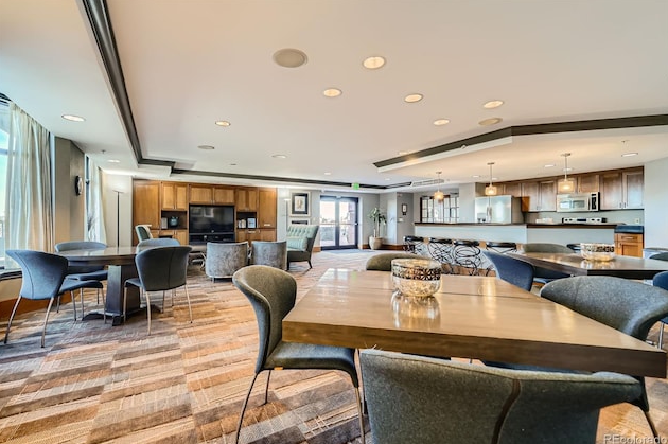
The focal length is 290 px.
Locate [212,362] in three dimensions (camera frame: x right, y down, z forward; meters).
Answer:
(-0.98, 1.14, 2.33)

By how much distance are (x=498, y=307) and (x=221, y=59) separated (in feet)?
8.13

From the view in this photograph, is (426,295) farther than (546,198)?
No

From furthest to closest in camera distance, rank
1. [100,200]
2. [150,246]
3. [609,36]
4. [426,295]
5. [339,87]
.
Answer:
[100,200] → [150,246] → [339,87] → [609,36] → [426,295]

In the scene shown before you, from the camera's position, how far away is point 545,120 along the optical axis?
3.53 metres

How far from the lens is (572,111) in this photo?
3.25 metres

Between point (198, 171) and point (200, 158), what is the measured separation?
1426 mm

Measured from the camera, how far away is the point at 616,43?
6.62 ft

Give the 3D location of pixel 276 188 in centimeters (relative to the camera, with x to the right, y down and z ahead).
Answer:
(-185, -109, 931)

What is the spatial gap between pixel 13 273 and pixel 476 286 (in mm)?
4814

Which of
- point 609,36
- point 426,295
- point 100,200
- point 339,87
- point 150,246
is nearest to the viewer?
point 426,295

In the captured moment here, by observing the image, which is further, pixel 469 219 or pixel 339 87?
pixel 469 219

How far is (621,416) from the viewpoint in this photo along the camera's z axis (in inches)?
66.7

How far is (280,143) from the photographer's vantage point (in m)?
4.71

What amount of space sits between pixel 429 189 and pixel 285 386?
9.72m

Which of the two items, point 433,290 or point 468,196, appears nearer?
point 433,290

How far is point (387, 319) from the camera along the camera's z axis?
1.11 metres

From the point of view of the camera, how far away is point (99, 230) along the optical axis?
231 inches

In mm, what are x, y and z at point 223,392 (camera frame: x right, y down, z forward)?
(-743, 1145, 1943)

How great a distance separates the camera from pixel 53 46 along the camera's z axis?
5.87 ft

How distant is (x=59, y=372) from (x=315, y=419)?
1980mm

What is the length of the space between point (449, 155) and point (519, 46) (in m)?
2.77

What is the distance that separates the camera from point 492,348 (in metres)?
0.93
